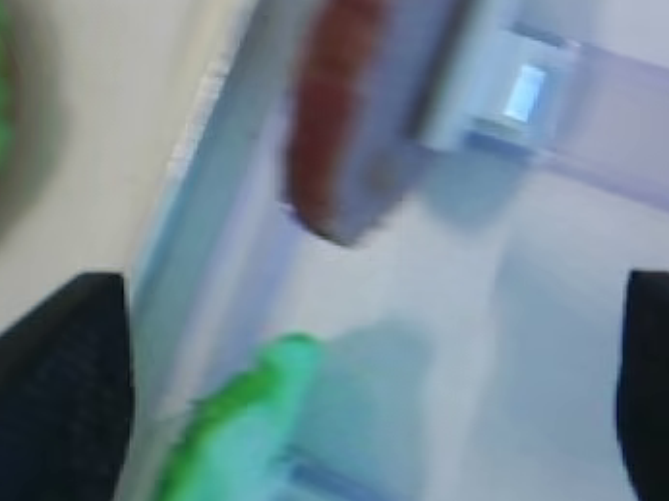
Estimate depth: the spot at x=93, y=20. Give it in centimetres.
27.3 cm
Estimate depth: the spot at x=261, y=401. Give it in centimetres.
19.0 cm
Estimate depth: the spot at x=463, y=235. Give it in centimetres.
24.6 cm
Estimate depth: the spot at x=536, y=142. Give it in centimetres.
23.3 cm
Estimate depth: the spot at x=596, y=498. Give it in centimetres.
23.8 cm
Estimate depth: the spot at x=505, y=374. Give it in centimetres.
24.4 cm
